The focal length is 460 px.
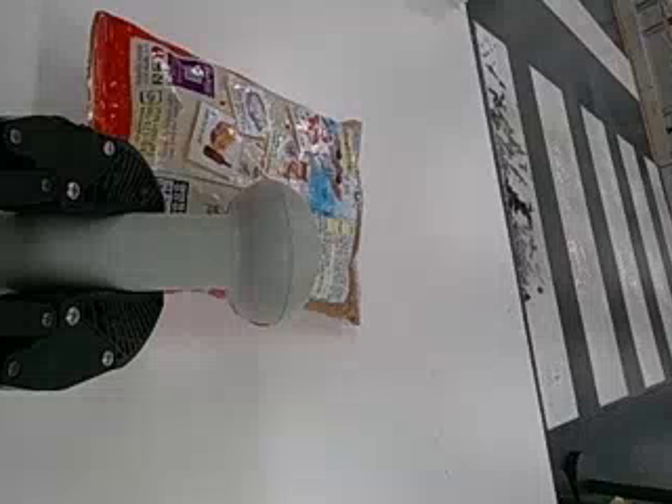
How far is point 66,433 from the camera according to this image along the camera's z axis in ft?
0.74

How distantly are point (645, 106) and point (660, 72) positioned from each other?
107.0cm

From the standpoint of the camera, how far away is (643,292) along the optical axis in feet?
12.93

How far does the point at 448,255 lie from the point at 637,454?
3331mm

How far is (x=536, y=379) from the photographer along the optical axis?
7.476 feet

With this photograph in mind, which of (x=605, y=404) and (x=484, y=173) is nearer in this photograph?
(x=484, y=173)

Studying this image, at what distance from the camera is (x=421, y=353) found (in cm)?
44.8

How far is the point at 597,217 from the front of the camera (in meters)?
3.52

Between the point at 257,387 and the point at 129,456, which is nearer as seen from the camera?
the point at 129,456

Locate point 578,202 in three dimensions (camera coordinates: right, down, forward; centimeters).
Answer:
(169.2, -34.6, 329.0)

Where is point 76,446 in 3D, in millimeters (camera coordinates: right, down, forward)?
(-135, 102, 228)

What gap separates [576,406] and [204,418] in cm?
273.2

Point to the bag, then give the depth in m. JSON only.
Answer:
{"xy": [221, 137], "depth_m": 0.268}

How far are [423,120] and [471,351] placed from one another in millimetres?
272

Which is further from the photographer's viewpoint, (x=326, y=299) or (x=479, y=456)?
(x=479, y=456)

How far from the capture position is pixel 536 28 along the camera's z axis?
138.39 inches

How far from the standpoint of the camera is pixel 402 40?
0.55 m

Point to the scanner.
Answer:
(269, 253)

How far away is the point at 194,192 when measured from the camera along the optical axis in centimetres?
25.4
